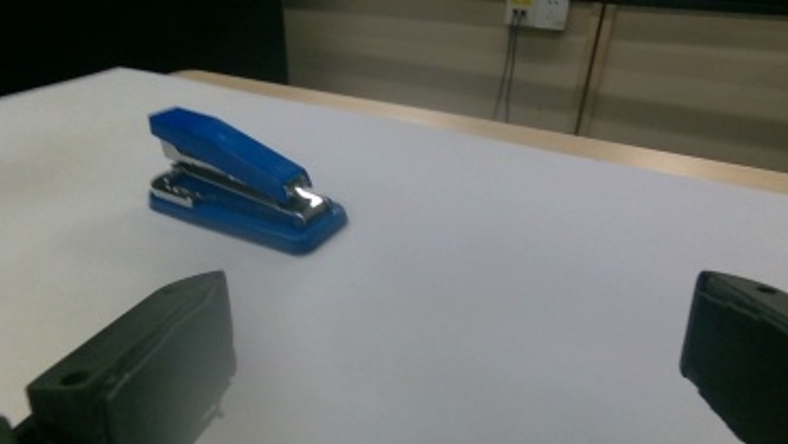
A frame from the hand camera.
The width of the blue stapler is 2.2 inches.
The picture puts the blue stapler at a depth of 11.1 inches.
